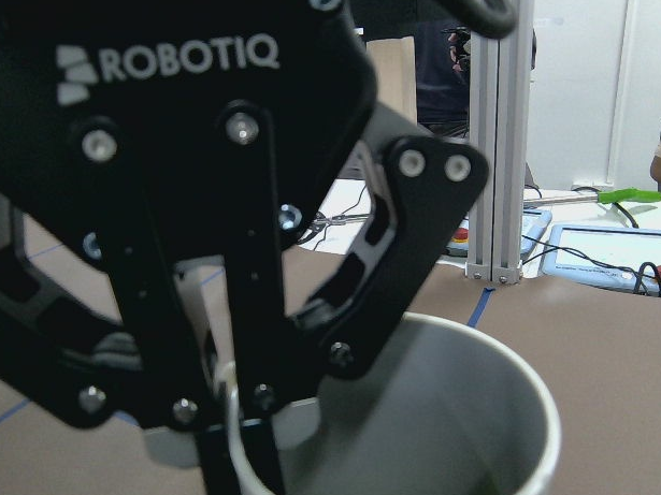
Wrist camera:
> Work out how far the spot at pixel (191, 261) is from the camera's viewpoint. Report lengths in cm. Answer in a sentence.
The camera sees the spot at pixel (191, 261) at a depth of 10.3 cm.
> Work out how far the spot at pixel (321, 172) is from the camera's viewpoint. Report lengths in cm. Answer in a sentence.
The camera sees the spot at pixel (321, 172) at a depth of 10.2 cm.
> Work out how far the spot at pixel (373, 24) is from the camera's viewpoint. Report lengths in cm. Answer in a sentence.
The camera sees the spot at pixel (373, 24) at a depth of 122.3 cm.
> Work out how far the spot at pixel (356, 405) is from the camera's viewpoint. Report lengths in cm. Answer in a sentence.
The camera sees the spot at pixel (356, 405) at a depth of 16.4 cm.
> Work out how far the spot at pixel (146, 484) is from the camera's viewpoint. Report lengths in cm. Answer in a sentence.
The camera sees the spot at pixel (146, 484) at a depth of 41.2 cm.
> Work out how far the spot at pixel (515, 85) is from the camera's viewpoint. Report lengths in cm. Answer in a sentence.
The camera sees the spot at pixel (515, 85) at a depth of 54.4 cm.
